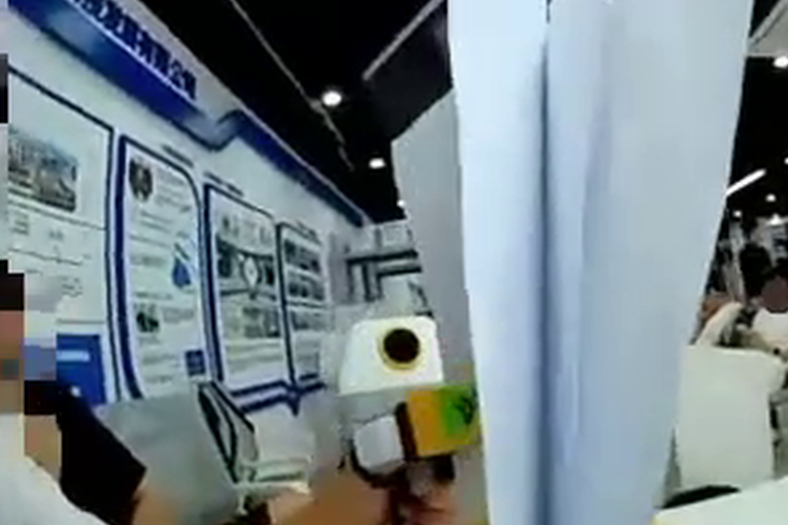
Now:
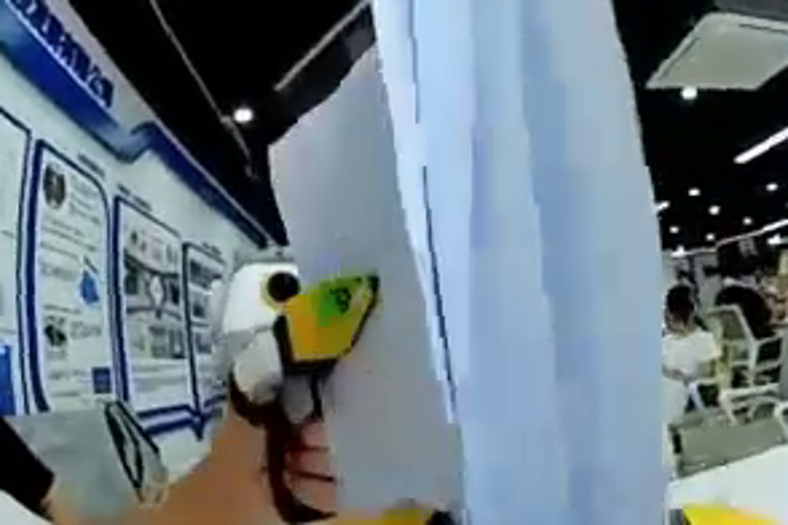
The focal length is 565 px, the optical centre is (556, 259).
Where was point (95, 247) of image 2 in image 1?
[185, 235]
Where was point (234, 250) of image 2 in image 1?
[331, 233]
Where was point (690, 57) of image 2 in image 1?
[782, 25]
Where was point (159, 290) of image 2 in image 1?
[253, 272]
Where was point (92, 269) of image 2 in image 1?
[183, 255]
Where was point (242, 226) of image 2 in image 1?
[338, 206]
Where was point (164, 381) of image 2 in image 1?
[259, 360]
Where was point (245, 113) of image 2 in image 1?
[334, 96]
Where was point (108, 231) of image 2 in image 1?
[199, 219]
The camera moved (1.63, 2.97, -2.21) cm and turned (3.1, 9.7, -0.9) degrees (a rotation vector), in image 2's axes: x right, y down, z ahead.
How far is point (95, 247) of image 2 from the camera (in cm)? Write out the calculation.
Match in image 1: (185, 235)
Lens distortion: too large to triangulate
Estimated depth ≈ 191.4 cm
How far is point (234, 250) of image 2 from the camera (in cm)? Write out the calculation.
Match in image 1: (331, 233)
Lens distortion: too large to triangulate
Estimated depth ≈ 436.2 cm
